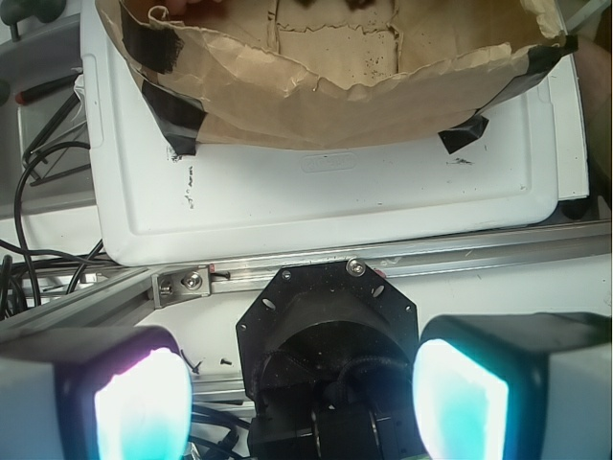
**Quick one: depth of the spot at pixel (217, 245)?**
about 25.3 cm

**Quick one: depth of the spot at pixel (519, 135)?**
about 24.9 cm

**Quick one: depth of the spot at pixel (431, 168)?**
about 25.1 cm

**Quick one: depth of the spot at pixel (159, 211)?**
about 25.7 cm

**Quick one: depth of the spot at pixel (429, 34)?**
about 25.2 cm

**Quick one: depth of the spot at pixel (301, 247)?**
about 25.1 cm

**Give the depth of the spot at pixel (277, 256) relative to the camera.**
about 25.2 cm

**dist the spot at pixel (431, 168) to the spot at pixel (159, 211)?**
about 22.4 cm

